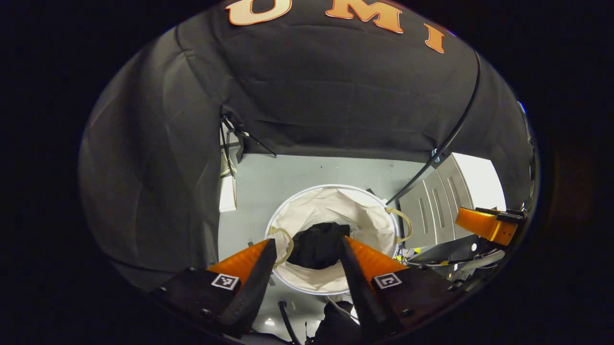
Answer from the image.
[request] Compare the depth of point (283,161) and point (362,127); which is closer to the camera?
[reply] Point (362,127).
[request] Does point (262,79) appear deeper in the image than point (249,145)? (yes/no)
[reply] No.
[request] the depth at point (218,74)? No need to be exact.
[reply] Approximately 529mm.
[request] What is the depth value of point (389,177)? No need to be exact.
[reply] Approximately 1073mm.
